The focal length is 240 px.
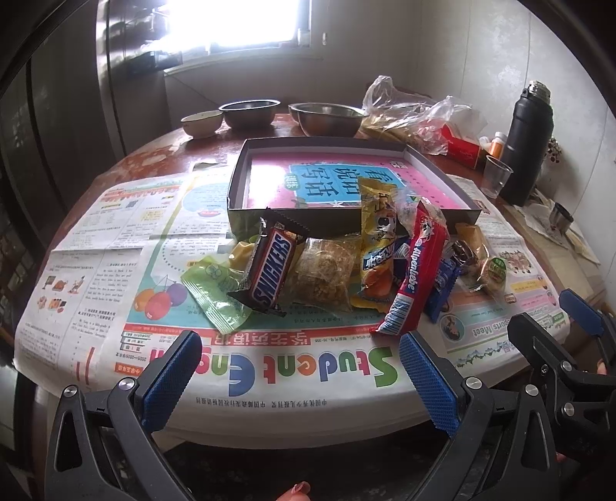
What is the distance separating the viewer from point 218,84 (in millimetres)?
1007

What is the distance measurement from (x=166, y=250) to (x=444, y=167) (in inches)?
21.38

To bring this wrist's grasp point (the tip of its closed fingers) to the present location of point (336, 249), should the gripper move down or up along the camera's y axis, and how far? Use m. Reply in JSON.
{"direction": "up", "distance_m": 0.047}

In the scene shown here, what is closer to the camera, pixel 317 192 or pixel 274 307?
pixel 274 307

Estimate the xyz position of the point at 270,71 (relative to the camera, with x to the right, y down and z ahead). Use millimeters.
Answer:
(-186, -1091, 1015)

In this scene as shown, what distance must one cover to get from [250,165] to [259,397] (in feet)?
1.02

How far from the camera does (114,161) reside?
2.098 feet

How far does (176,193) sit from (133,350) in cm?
23.7

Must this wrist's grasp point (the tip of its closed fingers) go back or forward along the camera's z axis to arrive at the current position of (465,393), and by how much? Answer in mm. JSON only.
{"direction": "back", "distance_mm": 74}

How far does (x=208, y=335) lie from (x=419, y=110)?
0.56 m

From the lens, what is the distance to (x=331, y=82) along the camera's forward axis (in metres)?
1.11

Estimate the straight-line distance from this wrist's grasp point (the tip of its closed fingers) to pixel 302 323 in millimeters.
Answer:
45

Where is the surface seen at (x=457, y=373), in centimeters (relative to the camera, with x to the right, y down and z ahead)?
(5.8, 4.1, 6.8)

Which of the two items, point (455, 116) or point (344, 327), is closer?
point (344, 327)

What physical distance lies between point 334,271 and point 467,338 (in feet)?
0.44

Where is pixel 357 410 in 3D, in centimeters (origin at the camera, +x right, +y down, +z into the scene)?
(3.5, 9.5, 13.1)

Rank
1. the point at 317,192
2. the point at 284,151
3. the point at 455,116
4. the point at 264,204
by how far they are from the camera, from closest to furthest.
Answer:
1. the point at 264,204
2. the point at 317,192
3. the point at 284,151
4. the point at 455,116

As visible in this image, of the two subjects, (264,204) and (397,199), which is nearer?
(397,199)

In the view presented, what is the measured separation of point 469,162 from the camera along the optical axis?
453 millimetres

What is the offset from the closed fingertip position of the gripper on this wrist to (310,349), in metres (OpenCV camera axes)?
(0.005, 0.025, 0.028)

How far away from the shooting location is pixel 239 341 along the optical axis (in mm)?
160

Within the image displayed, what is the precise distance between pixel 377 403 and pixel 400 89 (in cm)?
146.6

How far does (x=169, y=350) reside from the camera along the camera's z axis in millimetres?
84

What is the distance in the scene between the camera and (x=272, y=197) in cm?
27.2

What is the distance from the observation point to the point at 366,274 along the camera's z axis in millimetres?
182

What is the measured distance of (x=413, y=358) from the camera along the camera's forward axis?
9.1cm

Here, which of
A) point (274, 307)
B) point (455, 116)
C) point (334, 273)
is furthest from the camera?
point (455, 116)
